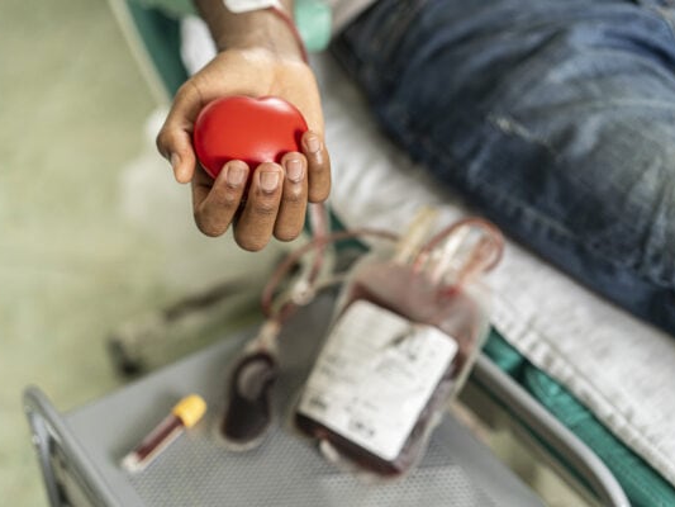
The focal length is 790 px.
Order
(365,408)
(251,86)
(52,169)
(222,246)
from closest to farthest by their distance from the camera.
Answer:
(251,86) → (365,408) → (222,246) → (52,169)

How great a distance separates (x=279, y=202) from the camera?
0.50 m

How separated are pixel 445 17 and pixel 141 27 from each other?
14.8 inches

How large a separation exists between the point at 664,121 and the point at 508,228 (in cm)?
18

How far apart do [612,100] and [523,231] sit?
0.15 metres

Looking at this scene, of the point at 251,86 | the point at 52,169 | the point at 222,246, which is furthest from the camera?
the point at 52,169

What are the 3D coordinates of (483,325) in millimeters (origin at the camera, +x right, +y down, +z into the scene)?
(143, 70, 775)

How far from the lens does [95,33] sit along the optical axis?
6.52 ft

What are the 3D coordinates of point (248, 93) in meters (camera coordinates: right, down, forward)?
(-0.07, -0.12, 0.60)

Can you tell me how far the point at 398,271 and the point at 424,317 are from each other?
6 cm

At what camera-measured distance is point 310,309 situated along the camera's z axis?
0.90 metres

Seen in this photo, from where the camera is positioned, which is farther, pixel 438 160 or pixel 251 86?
pixel 438 160

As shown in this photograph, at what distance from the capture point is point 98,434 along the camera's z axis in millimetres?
758

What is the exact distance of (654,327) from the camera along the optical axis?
0.77m

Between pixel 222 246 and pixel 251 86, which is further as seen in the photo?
pixel 222 246

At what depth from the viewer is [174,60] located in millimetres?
971

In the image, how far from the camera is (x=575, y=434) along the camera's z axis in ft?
2.41

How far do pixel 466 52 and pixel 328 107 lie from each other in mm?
197

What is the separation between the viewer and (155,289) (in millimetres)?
1438

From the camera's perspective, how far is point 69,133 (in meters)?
1.75

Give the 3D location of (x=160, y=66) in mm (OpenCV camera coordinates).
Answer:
(-224, -236, 999)

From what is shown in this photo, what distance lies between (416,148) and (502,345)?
24 centimetres

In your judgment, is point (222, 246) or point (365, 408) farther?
point (222, 246)
